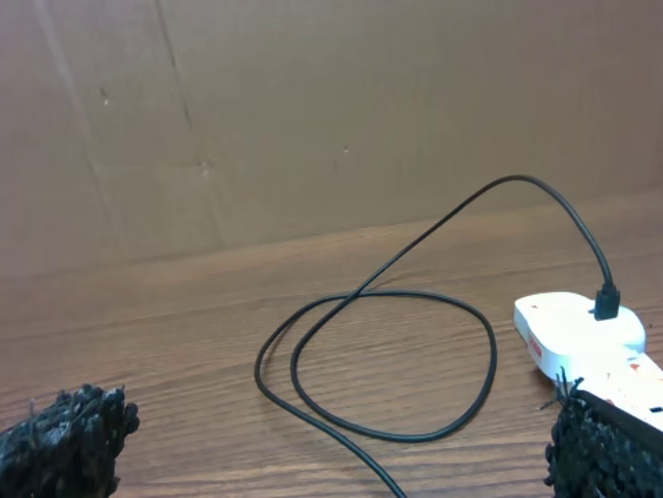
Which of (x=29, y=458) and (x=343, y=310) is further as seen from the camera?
(x=343, y=310)

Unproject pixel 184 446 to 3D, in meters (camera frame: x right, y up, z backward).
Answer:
(-0.112, -0.150, -0.344)

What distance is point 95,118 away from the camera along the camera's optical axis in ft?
1.917

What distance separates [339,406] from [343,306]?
13.8 cm

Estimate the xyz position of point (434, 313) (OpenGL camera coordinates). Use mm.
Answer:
(101, -63, -435)

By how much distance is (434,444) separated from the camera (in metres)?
0.303

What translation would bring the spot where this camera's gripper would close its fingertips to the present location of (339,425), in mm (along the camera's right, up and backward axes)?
(3, -97, -239)

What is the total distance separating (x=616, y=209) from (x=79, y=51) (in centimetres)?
69.9

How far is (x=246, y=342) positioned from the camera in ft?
1.471

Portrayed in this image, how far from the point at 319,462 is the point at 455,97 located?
1.484 feet

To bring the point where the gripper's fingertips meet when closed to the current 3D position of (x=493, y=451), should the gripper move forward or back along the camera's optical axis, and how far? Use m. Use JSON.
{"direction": "forward", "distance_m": 0.195}

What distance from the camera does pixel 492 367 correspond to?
0.355 metres

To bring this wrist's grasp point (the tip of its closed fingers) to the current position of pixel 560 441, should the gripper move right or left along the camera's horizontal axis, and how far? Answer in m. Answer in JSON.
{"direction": "right", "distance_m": 0.046}

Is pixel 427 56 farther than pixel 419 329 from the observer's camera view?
Yes

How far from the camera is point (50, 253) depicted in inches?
26.57

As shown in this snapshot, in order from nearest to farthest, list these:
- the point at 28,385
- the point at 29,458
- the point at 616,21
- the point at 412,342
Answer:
the point at 29,458 < the point at 412,342 < the point at 28,385 < the point at 616,21

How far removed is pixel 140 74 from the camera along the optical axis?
55.8 centimetres

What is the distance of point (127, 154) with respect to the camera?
604mm

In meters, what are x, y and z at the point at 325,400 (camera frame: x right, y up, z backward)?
(-0.005, -0.121, -0.359)

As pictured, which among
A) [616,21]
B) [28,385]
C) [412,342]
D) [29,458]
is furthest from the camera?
[616,21]

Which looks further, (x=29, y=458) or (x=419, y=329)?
(x=419, y=329)

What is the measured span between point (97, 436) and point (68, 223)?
66.2 centimetres

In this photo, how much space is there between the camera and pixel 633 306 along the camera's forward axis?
1.277 feet

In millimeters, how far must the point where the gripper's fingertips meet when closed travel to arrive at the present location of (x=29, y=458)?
55

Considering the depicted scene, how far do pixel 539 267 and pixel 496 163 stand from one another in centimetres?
18.2

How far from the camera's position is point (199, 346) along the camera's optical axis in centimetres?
45.8

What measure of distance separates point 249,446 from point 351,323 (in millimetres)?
157
